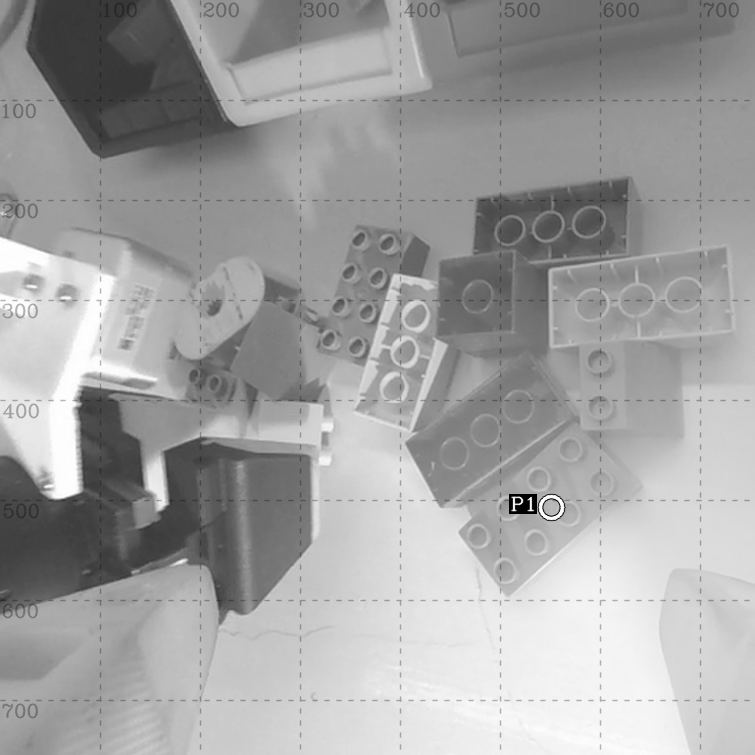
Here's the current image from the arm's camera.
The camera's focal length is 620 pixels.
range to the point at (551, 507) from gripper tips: 0.139 m
